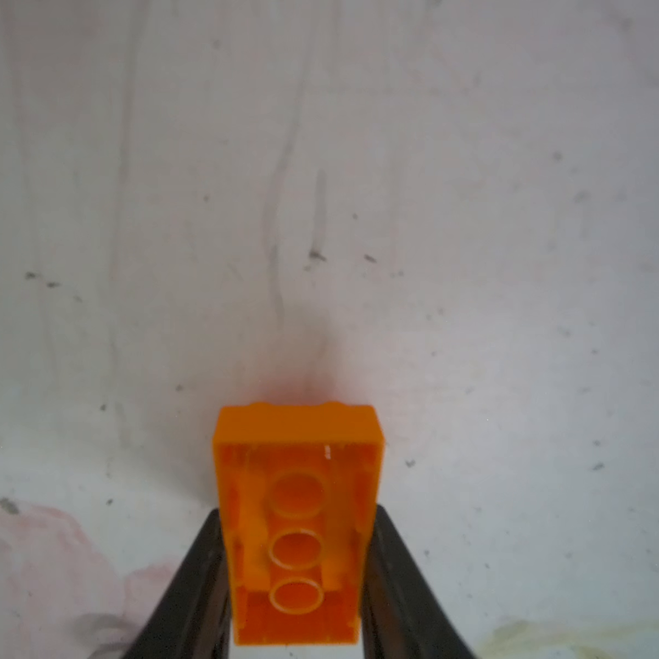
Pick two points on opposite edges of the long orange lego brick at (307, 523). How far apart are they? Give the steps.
True size ≈ 3.0 cm
Edges: (221, 524), (373, 523)
Size in pixels = sqrt((373 - 221)^2 + (524 - 523)^2) = 152 px
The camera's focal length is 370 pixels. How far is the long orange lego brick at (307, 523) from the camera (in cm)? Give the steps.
Distance = focal length * true size / size in pixels = 370 * 3.0 / 152 = 7.3 cm
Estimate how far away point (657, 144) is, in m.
0.065
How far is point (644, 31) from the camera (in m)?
0.058
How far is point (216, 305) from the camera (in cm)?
7.6
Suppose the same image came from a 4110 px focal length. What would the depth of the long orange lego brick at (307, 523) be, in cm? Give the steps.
Distance = focal length * true size / size in pixels = 4110 * 3.0 / 152 = 81.1 cm
